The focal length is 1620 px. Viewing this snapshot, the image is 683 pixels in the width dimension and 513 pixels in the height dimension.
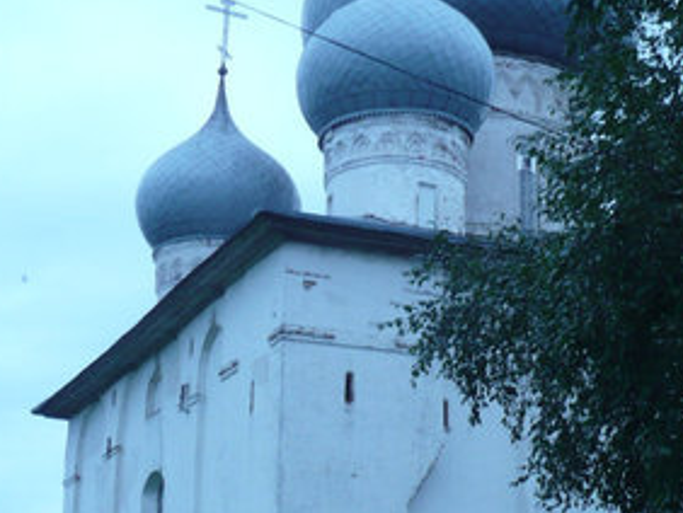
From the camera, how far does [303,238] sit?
19.9m

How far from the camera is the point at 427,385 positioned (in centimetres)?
2010

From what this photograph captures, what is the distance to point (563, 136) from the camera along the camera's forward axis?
10.4m

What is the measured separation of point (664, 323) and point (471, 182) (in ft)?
53.3

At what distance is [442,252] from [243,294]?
973 centimetres

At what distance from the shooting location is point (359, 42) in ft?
76.4

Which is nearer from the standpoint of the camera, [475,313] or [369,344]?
[475,313]

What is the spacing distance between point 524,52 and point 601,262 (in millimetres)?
17639

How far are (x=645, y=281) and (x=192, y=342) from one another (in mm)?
15232

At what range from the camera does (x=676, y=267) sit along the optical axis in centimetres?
871

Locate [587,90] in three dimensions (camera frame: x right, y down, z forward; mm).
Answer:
(1509, -1017, 9918)

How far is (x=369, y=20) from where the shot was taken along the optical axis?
2351cm

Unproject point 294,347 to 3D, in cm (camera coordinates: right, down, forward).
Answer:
(-57, 110, 1955)

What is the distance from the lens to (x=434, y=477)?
20.0m

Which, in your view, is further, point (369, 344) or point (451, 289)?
point (369, 344)

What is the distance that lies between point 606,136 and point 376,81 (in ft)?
45.7

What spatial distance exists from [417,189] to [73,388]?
888cm

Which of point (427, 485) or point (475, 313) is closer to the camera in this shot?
point (475, 313)

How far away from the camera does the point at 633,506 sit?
9.89 m

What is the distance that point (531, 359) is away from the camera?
10.4m

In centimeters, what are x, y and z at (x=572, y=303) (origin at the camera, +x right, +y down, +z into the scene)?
(131, 27, 914)
